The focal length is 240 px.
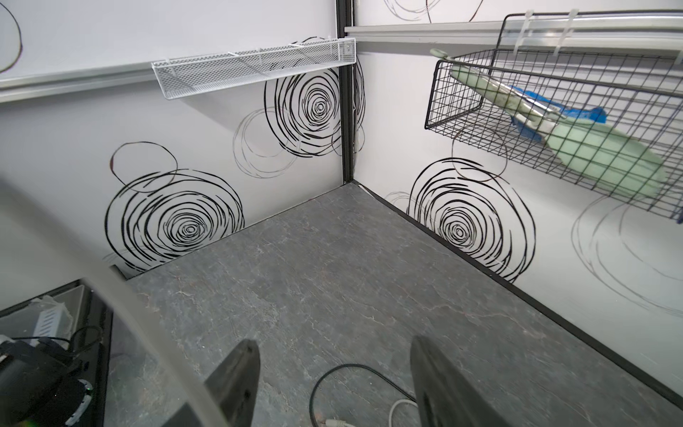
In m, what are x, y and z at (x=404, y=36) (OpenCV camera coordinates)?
(0.151, -0.354, 0.513)

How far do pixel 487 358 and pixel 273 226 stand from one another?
0.557 metres

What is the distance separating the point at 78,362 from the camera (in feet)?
1.366

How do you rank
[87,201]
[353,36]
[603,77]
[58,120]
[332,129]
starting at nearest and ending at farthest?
1. [603,77]
2. [58,120]
3. [87,201]
4. [353,36]
5. [332,129]

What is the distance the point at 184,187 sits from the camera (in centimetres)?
61.9

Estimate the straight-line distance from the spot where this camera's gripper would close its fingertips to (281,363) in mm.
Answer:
383

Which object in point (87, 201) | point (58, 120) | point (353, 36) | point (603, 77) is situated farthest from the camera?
point (353, 36)

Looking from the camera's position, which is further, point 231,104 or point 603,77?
point 231,104

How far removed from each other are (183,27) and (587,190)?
31.09 inches

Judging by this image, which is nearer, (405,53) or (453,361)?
(453,361)

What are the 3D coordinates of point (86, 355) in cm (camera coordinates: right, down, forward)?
(-44.4, 24.2, 42.8)

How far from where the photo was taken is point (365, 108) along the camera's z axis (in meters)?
0.754

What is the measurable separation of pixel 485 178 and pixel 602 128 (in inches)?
11.24

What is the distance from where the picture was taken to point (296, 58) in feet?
1.894

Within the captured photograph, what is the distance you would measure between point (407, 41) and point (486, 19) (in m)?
0.149

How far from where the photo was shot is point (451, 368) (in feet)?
0.239

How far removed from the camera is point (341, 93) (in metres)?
0.751

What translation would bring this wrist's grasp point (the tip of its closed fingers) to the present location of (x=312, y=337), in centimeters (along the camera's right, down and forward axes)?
(-3.9, 16.8, 34.7)

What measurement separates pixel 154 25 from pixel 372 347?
27.51 inches

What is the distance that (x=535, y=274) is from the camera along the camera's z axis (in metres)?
0.488

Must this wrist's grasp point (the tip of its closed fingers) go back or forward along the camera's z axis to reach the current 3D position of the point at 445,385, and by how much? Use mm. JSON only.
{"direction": "back", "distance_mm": 27}

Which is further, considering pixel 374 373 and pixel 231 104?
pixel 231 104

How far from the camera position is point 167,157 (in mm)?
570

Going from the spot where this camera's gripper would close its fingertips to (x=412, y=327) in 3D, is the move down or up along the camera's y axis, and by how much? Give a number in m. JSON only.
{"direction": "down", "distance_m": 0.152}

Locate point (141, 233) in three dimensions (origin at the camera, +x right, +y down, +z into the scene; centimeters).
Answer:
(-49.1, 5.1, 60.8)

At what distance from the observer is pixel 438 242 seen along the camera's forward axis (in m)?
0.607

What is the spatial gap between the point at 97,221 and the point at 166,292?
0.735 feet
